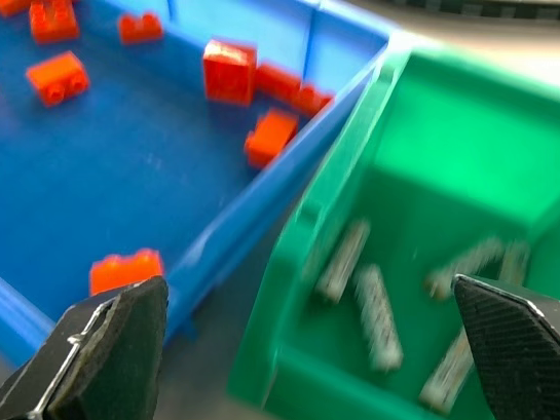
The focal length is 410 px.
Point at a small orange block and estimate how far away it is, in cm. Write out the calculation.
Position in the image: (60, 77)
Edge pixels: (36, 89), (83, 67)
Size in pixels = sqrt((83 - 36)**2 + (89 - 67)**2) = 52 px
Actual size ~ 3.2 cm
Distance from the camera = focal length * actual size / size in pixels = 410 * 3.2 / 52 = 25.2 cm
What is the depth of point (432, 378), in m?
0.183
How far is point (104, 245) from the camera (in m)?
0.213
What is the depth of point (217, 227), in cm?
15.4
